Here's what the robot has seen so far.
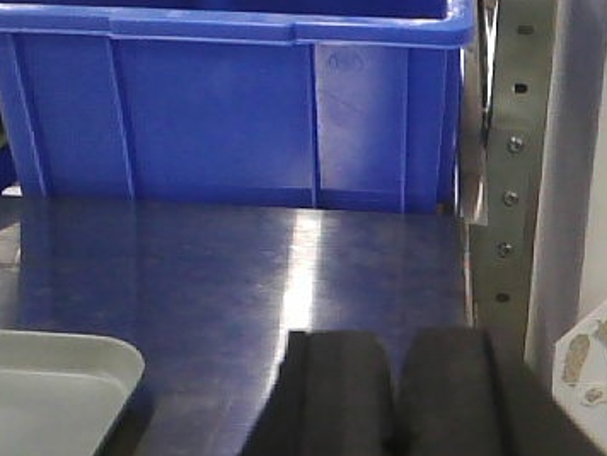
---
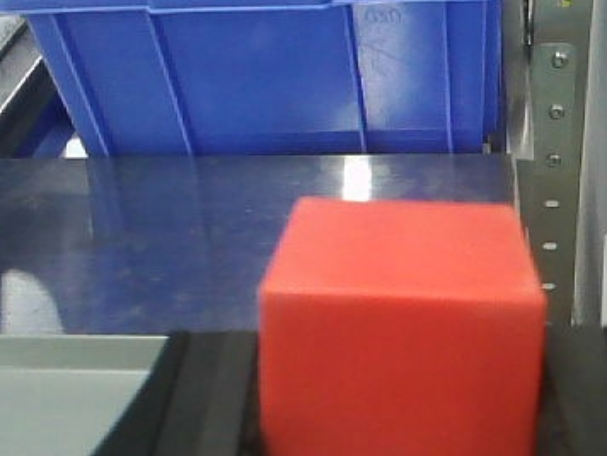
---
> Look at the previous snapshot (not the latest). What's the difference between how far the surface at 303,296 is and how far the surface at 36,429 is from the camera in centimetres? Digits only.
10
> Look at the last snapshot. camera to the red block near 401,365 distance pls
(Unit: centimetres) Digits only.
10
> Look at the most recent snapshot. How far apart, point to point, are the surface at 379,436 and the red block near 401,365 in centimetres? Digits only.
1
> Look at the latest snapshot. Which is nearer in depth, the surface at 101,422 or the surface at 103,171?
surface at 101,422
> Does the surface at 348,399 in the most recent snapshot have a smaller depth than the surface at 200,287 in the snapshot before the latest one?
yes
